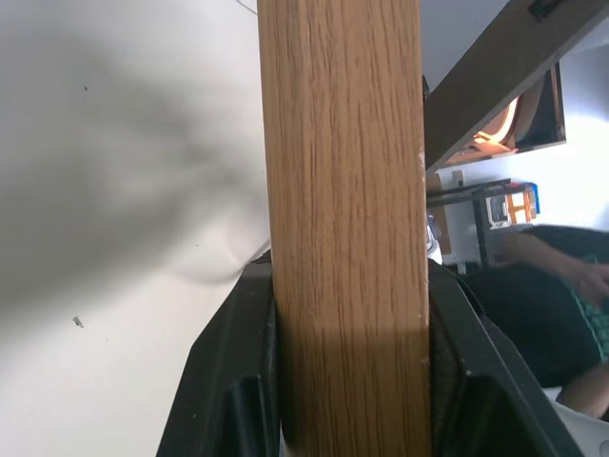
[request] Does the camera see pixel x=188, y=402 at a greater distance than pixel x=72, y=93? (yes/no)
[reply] No.
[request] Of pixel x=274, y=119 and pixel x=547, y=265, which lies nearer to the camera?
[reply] Pixel x=274, y=119.
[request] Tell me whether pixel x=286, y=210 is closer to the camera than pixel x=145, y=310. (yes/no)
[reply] Yes.
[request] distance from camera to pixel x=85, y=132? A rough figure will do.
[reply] 169 millimeters.
